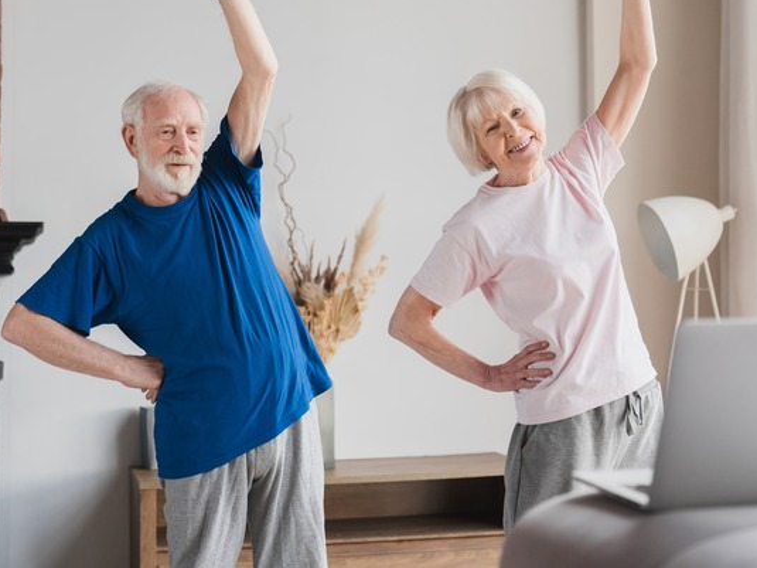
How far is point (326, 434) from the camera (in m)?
3.748
